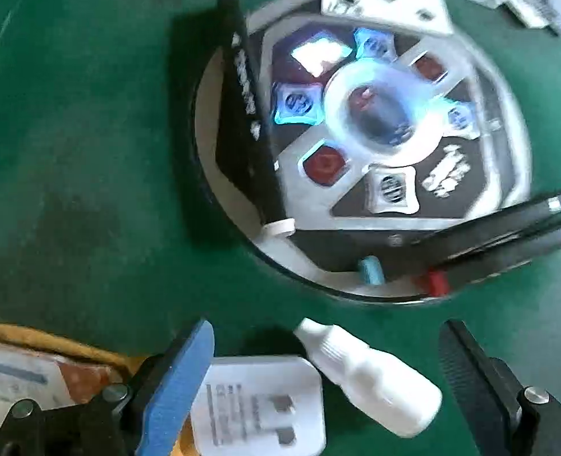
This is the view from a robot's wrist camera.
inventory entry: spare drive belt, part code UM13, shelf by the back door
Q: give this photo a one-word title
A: tabletop
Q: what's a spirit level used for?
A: it's used to check whether a surface is level or plumb.
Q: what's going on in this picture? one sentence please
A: a gripper is over a green surface with a round patterned disc, some dark pen-like sticks and a couple of small white items on it.
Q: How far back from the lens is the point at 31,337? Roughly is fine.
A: 10 centimeters
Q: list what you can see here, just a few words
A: round disc, dark sticks, white bottle, white squarish item, gripper fingers
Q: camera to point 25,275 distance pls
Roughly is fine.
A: 15 centimeters
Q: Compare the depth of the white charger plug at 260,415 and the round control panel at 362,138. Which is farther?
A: the round control panel
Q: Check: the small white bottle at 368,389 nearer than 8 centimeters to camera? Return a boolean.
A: false
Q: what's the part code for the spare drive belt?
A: the part code is UM13.
